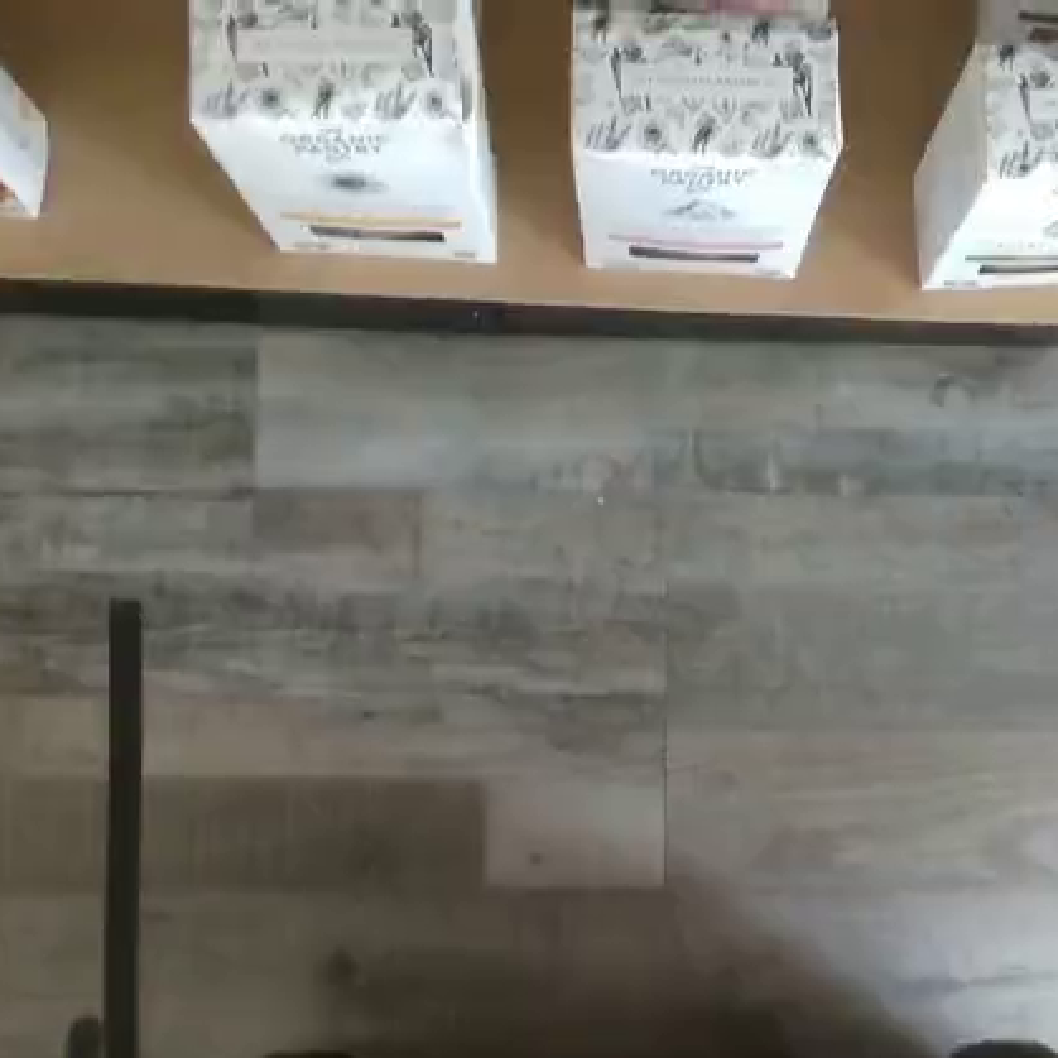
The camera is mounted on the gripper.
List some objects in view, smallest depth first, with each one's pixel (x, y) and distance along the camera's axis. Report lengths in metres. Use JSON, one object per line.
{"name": "white snack box", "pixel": [359, 127], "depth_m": 0.682}
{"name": "white snack box", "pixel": [705, 142], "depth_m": 0.687}

